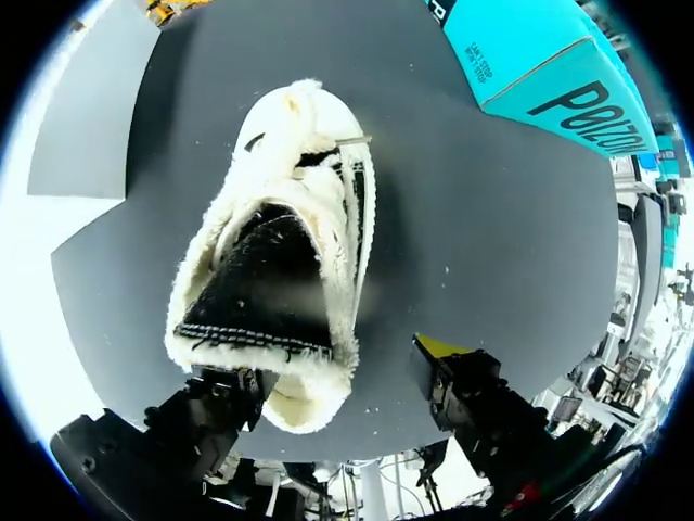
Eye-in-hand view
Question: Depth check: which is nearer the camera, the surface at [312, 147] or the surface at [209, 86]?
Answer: the surface at [312, 147]

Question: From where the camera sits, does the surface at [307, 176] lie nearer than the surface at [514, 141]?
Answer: yes

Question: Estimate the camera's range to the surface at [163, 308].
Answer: roughly 176 mm

